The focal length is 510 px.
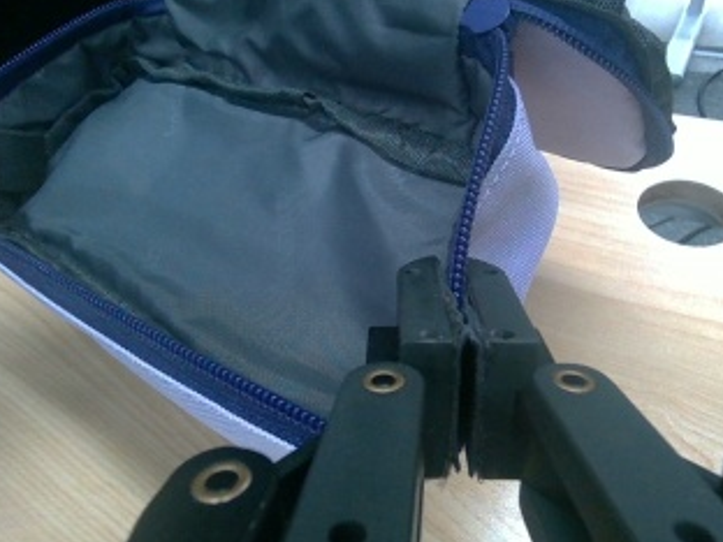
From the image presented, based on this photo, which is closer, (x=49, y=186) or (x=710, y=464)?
(x=710, y=464)

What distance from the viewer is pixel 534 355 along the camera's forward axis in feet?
0.243

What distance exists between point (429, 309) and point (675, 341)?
0.590 ft

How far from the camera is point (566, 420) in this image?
0.199 ft

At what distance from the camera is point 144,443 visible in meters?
0.235

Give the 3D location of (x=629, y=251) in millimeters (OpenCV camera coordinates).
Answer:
(136, -10, 245)

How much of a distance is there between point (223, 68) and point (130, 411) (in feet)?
0.536

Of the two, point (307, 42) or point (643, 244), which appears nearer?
point (307, 42)

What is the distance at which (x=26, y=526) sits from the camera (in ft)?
0.729

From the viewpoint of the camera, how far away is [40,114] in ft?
0.711

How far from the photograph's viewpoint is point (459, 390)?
0.269ft

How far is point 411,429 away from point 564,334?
0.185 metres

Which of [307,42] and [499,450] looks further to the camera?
[307,42]

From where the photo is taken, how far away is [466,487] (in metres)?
0.193

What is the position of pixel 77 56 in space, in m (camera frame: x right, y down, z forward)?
(-0.117, -0.089, 0.218)

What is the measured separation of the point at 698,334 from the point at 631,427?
0.192 meters

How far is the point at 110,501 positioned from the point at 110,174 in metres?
0.136

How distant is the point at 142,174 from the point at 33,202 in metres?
0.044

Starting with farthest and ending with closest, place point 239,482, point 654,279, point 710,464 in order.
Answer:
1. point 654,279
2. point 710,464
3. point 239,482

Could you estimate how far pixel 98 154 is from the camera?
0.212 m

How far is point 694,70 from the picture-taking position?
134.7cm

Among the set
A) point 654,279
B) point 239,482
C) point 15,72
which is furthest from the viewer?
point 654,279

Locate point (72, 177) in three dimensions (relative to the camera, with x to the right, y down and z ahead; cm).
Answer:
(-11.3, -3.7, 20.8)
